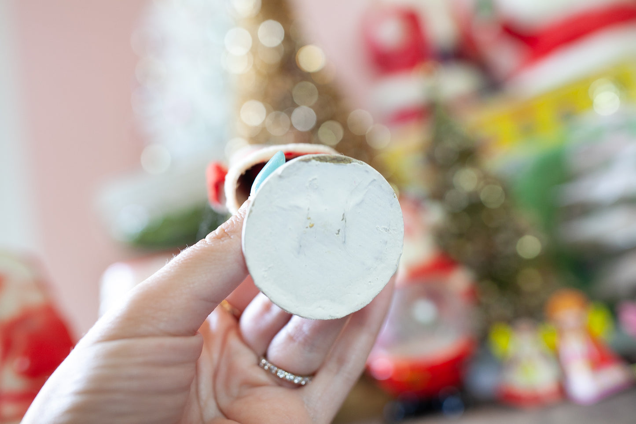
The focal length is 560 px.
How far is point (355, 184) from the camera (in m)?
0.154
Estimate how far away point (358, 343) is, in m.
0.204
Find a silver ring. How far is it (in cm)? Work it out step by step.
Location: (284, 373)
Edge pixels: (258, 362), (308, 383)
Size in the image = √((308 - 258)² + (383 - 362)²) = 54 px
Physical size ≈ 1.9 cm
Distance from the camera = focal length × physical size / size in the image = 560 × 1.9 / 54 = 19.7 cm
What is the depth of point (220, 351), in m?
0.200
